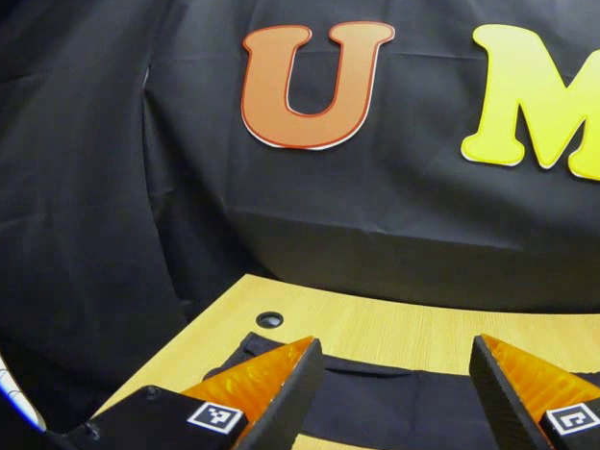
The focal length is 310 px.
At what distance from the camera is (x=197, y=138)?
666 mm

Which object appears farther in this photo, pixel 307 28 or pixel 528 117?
pixel 307 28

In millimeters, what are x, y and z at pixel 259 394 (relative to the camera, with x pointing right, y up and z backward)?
(-20, -67, -95)

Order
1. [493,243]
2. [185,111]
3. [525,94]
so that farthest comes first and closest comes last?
[185,111], [493,243], [525,94]

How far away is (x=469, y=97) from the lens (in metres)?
0.43

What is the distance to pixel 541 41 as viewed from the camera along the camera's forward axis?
32.4 centimetres

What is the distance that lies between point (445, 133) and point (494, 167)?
0.11m

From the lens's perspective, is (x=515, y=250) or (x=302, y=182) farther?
(x=302, y=182)

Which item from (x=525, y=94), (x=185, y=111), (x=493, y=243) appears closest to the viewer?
(x=525, y=94)

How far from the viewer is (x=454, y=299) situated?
57.1 centimetres

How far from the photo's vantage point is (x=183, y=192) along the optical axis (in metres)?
0.74

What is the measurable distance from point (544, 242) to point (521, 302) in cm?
17.5

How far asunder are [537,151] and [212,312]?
71.6 centimetres

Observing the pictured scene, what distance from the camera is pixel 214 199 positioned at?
70.2 cm

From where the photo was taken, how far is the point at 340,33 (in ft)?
1.63

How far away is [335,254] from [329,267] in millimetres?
43

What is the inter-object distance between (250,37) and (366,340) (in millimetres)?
754

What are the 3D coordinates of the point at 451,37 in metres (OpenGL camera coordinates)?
(0.236, 0.390, -0.407)

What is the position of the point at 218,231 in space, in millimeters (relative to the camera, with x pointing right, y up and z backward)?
(-204, -17, -749)

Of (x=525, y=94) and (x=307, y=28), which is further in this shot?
(x=307, y=28)

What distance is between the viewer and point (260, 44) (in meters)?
0.57

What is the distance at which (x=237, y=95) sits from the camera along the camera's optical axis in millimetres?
621

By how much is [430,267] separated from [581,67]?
0.54 m
